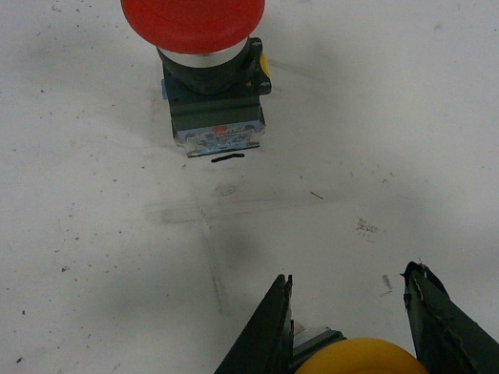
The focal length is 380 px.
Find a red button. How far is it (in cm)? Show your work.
Position in the image: (193, 8)
Opposite edges: (122, 7), (263, 7)
Apparent size = 263 - 122 = 141 px
Real size ≈ 3.7 cm
Depth = focal length * real size / apparent size = 380 * 3.7 / 141 = 10.0 cm
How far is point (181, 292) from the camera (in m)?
0.148
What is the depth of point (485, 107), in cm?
19.2
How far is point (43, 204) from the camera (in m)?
0.152
